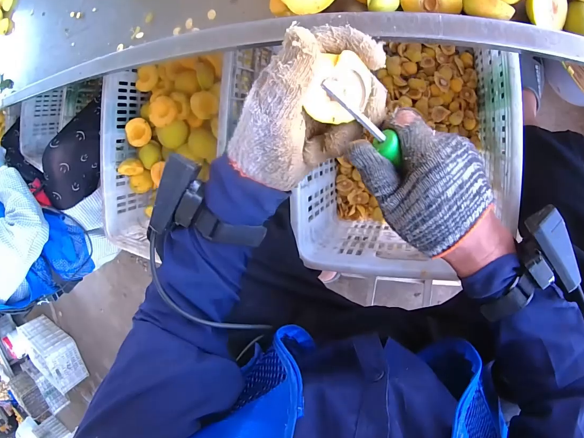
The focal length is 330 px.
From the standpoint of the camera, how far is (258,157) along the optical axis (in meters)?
0.232

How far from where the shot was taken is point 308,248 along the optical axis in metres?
0.557

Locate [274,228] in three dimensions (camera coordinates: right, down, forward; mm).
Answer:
(-23, 13, 434)

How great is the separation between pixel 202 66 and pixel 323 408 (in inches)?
24.41

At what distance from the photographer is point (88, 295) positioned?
1412 mm

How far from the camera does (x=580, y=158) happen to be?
0.356m

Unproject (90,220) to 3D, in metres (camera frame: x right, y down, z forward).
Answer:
(-0.558, 0.014, 0.786)

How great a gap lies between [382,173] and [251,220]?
4.78 inches

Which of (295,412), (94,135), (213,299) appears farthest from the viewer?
(94,135)

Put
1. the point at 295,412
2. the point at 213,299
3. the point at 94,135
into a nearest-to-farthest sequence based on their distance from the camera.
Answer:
the point at 295,412
the point at 213,299
the point at 94,135

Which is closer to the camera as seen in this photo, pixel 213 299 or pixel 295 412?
pixel 295 412

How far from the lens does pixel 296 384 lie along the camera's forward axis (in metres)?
0.246

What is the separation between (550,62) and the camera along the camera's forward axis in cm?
47.7

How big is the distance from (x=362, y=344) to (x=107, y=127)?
699mm

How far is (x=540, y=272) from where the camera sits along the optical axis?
199mm

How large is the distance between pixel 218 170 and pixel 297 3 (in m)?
0.182

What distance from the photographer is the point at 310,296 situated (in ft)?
1.381

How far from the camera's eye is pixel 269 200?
0.283 meters

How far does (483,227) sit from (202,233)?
0.785 ft

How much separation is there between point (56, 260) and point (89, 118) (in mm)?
414

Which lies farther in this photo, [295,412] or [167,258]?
[167,258]

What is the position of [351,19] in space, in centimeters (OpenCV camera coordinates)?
(5.4, -18.4, 25.9)
